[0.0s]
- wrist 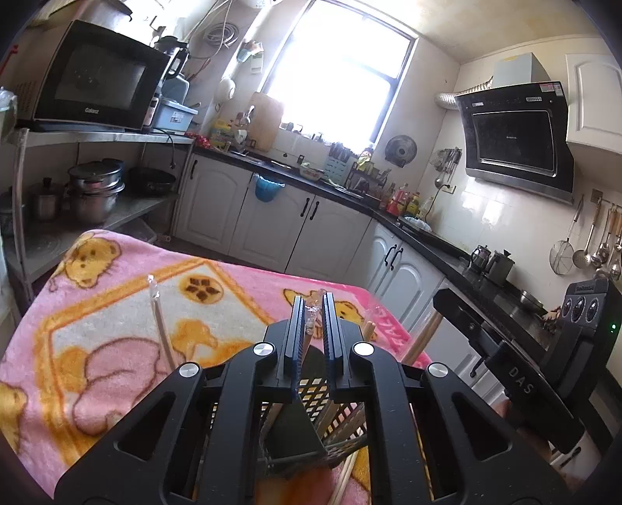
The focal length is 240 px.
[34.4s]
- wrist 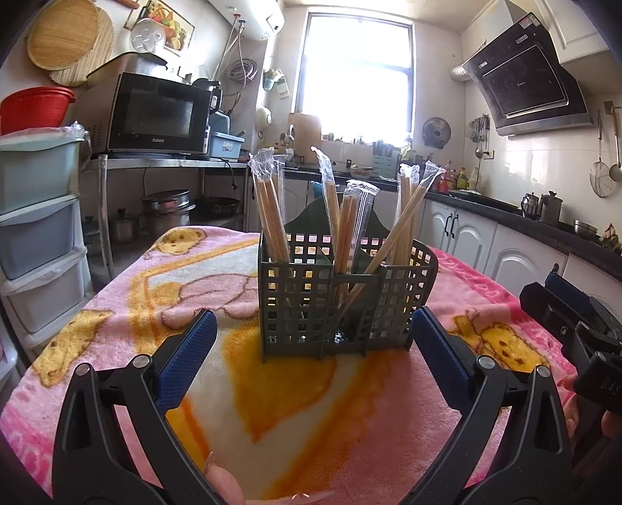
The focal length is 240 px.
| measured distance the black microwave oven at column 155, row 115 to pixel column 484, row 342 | 996 mm. |
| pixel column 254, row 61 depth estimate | 1522 mm. |
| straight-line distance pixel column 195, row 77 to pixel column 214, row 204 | 921 mm. |
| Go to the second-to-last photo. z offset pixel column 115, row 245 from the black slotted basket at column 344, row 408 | 175 mm. |
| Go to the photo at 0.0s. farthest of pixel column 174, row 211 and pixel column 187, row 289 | Pixel column 174, row 211. |
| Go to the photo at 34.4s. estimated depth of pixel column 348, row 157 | 2002 mm. |
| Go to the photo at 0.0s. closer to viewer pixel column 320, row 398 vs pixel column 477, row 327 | Pixel column 477, row 327. |
